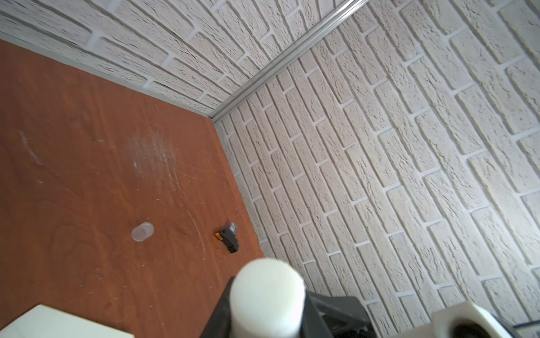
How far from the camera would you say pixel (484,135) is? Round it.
The depth is 0.45 m.
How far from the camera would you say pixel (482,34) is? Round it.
The depth is 0.45 m.
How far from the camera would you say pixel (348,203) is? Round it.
The depth is 0.59 m.
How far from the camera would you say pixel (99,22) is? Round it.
The depth is 0.37 m.
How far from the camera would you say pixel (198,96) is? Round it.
The depth is 0.66 m.
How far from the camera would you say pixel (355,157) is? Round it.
The depth is 0.58 m.
